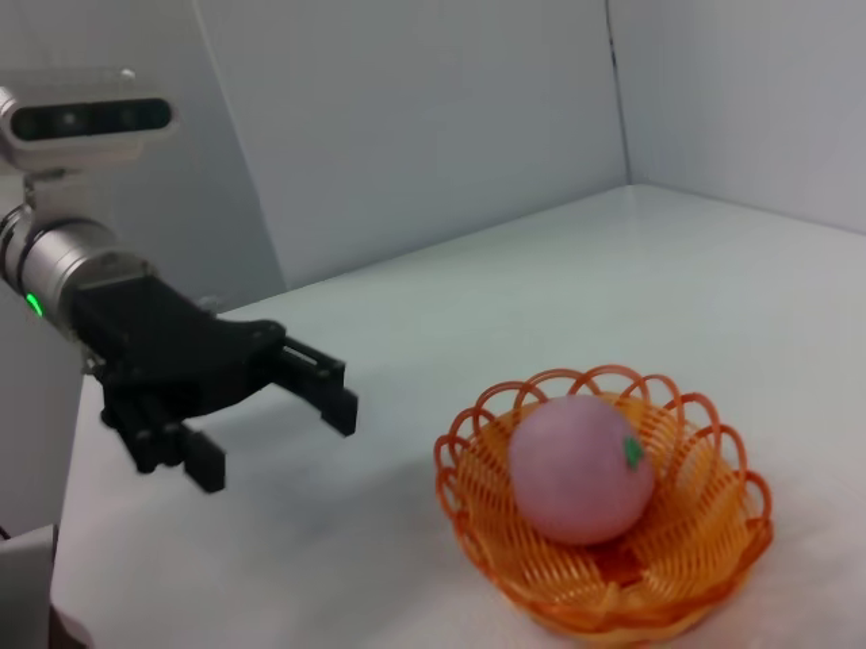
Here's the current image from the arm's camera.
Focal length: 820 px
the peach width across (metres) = 0.058
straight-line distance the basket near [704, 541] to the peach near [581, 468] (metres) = 0.056
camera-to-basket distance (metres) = 0.329
